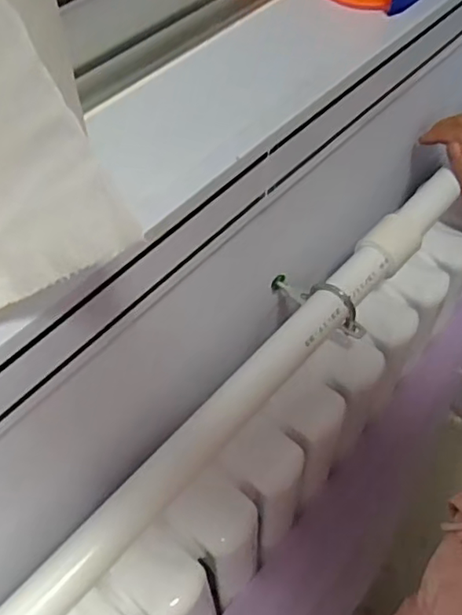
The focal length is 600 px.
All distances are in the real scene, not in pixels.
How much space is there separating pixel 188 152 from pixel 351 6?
0.182 meters

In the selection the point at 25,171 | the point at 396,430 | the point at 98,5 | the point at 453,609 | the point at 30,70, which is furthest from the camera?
the point at 396,430

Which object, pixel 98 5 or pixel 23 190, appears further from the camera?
pixel 98 5

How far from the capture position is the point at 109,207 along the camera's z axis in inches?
9.43

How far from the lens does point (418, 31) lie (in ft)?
1.526

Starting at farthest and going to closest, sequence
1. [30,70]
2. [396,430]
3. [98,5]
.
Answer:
[396,430], [98,5], [30,70]

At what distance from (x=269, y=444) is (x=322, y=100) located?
271 millimetres

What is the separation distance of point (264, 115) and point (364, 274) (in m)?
0.161

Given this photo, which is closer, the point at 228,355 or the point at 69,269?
the point at 69,269

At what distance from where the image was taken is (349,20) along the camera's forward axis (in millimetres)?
479

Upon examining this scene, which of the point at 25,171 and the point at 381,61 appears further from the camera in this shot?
the point at 381,61

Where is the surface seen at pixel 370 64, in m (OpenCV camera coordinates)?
(0.101, -0.176, 0.432)

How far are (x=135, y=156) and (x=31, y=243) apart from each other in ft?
0.706

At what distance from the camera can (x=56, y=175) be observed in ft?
0.780

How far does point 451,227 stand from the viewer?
2.043ft

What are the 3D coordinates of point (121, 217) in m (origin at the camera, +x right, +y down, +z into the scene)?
(-0.044, -0.036, 0.241)

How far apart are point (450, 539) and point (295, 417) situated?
0.566ft

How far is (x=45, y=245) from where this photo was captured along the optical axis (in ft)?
0.824

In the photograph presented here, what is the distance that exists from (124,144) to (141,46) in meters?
0.069

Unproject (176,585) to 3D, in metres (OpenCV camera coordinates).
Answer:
(-0.039, 0.200, 0.442)

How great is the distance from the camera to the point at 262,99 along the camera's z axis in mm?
438

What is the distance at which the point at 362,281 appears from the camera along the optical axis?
0.510 meters

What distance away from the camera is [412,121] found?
1.923 ft
